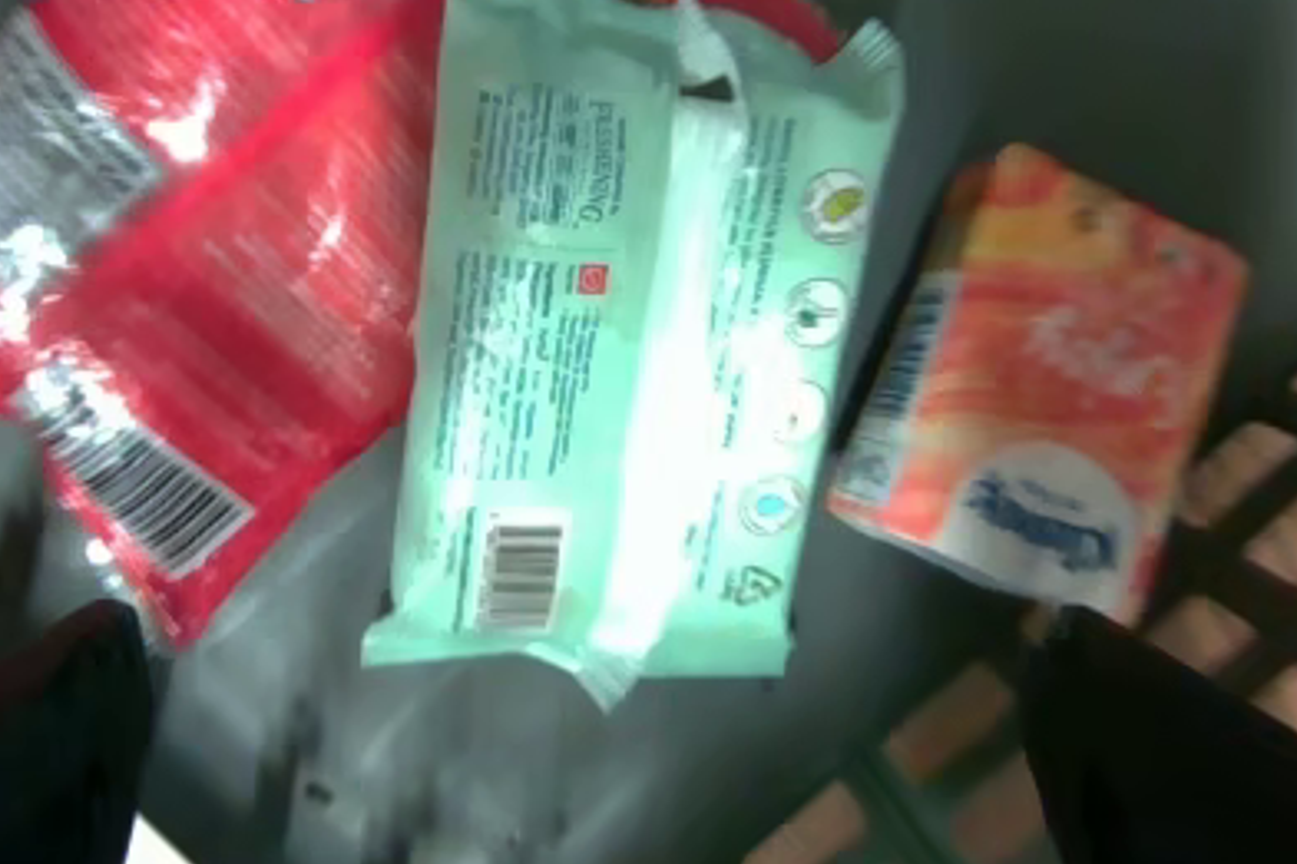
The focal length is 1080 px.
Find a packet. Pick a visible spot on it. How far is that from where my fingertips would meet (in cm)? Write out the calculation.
Where the fingertips would meet: at (570, 663), depth ≈ 9.5 cm
Packet: at (1030, 418), depth ≈ 18.9 cm
Ahead = object depth - fingertip depth = 18.9 - 9.5 = 9.4 cm
Right of the fingertips ≈ 8.0 cm
Down from the fingertips ≈ -1.0 cm
Total distance = sqrt(ahead^2 + right^2 + down^2) = sqrt(9.4^2 + 8.0^2 + (-1.0)^2) = 12.4 cm
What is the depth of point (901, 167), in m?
0.213
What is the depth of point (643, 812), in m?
0.223
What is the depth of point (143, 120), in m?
0.170
